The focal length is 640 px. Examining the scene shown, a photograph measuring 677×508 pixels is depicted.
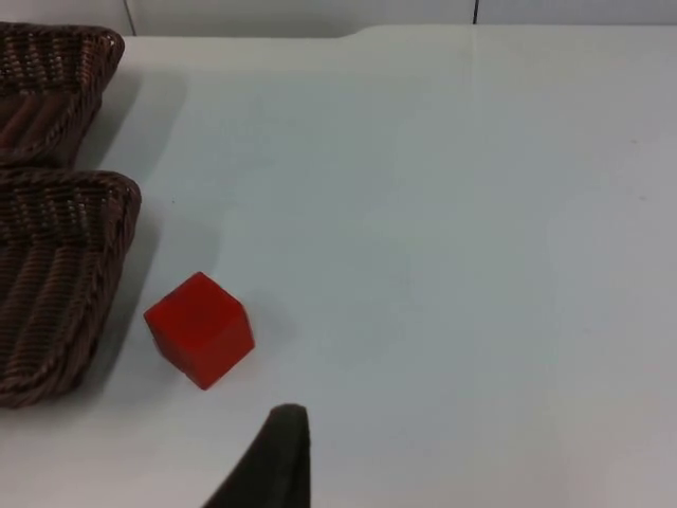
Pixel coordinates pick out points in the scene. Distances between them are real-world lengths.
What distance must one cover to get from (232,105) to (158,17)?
0.195m

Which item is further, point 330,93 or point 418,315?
point 330,93

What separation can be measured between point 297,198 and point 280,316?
12.6 cm

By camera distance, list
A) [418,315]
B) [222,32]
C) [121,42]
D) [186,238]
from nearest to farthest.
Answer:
[418,315], [186,238], [121,42], [222,32]

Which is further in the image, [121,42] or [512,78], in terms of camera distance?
[512,78]

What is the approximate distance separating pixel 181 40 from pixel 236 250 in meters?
0.334

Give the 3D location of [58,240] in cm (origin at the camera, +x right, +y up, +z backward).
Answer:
(-22.1, 2.5, -51.5)

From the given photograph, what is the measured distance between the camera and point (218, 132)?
0.620 m

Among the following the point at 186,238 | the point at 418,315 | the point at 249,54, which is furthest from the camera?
the point at 249,54

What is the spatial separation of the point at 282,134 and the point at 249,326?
0.245 meters

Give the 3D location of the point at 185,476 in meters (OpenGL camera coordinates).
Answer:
(-0.094, -0.126, -0.401)

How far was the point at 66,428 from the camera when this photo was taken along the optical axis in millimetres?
427

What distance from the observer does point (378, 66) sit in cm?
68.1

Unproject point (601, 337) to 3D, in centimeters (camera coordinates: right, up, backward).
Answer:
(18.4, -4.5, -45.2)

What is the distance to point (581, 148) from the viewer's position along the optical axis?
581mm

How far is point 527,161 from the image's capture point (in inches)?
22.59

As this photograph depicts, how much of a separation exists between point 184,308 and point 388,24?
1.519 ft

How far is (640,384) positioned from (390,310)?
17.2cm

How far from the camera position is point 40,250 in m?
0.513

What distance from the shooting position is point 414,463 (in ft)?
1.310

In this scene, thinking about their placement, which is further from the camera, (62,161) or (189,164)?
(189,164)

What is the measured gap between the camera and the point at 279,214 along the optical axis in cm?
54.5

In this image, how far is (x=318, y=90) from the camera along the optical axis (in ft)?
2.158
